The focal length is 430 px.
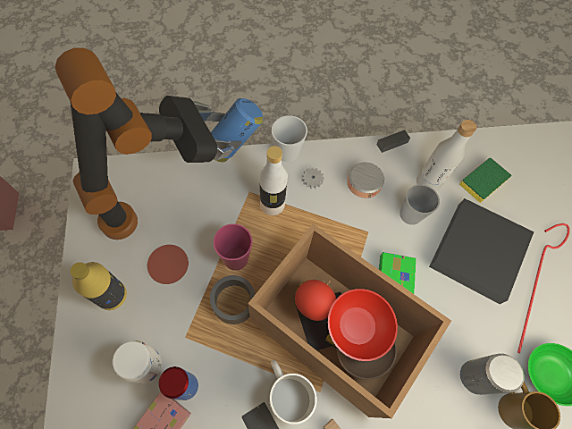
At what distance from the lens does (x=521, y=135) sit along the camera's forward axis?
45.95 inches

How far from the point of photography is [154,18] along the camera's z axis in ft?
8.13

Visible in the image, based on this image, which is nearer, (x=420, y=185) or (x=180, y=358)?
(x=180, y=358)

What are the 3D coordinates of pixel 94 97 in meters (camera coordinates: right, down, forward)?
(-0.283, -0.172, 0.621)

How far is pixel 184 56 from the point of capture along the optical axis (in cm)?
236.5

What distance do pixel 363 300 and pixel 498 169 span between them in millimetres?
522

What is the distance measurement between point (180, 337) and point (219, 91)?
1.65 m

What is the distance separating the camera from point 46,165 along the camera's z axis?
2.04 meters

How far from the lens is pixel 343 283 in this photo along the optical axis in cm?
96.5

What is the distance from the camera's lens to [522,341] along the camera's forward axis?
3.086 ft

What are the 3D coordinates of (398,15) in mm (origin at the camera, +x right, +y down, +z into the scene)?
(645, -1149, 2555)

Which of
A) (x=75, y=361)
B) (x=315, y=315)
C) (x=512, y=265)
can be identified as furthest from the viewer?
(x=512, y=265)

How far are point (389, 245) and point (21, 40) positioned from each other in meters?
2.45

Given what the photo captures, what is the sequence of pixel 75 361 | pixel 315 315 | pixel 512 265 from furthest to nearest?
pixel 512 265
pixel 75 361
pixel 315 315

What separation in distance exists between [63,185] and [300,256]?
1.57 metres

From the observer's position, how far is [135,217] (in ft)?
3.25

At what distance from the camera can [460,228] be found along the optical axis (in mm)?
1008

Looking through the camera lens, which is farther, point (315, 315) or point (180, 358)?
point (180, 358)

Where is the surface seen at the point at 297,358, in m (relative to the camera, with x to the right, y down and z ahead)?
(0.022, 0.300, 0.901)

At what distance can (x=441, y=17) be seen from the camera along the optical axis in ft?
8.40

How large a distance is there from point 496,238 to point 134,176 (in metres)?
0.86

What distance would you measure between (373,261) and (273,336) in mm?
292
